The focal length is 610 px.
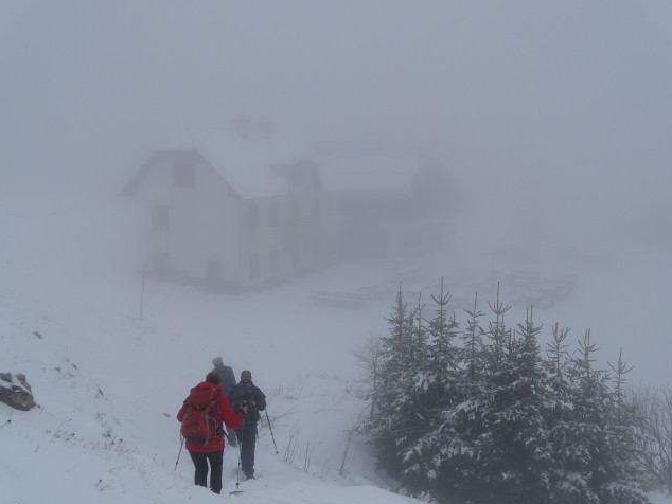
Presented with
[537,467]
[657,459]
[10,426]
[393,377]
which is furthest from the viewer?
[657,459]

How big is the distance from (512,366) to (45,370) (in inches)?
366

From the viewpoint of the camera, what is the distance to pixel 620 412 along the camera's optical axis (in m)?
13.2

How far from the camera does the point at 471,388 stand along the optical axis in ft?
43.6

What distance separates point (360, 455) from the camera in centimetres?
1450

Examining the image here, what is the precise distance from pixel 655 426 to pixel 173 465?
1424cm

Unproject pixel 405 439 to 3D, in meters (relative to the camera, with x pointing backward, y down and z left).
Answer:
(-13.21, 4.06, -1.50)

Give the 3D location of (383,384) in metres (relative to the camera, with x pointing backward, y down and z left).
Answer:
(-14.55, 3.17, -1.12)

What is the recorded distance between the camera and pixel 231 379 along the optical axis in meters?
10.5

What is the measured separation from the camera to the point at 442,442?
12.9 metres

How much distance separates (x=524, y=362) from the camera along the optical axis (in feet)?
41.0

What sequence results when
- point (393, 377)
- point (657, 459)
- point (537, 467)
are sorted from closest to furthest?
point (537, 467) → point (393, 377) → point (657, 459)

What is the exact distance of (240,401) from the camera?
8.67 m

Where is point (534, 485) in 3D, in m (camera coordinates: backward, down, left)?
(-12.09, 4.62, -3.92)

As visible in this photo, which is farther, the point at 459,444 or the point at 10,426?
the point at 459,444

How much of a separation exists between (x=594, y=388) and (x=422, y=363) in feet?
11.9

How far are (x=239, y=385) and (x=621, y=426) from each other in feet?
28.2

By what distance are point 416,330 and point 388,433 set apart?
239 cm

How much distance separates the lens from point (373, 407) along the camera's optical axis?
583 inches

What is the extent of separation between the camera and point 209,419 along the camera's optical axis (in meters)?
6.81

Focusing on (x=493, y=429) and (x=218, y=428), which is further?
(x=493, y=429)

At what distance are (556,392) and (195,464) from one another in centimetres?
833
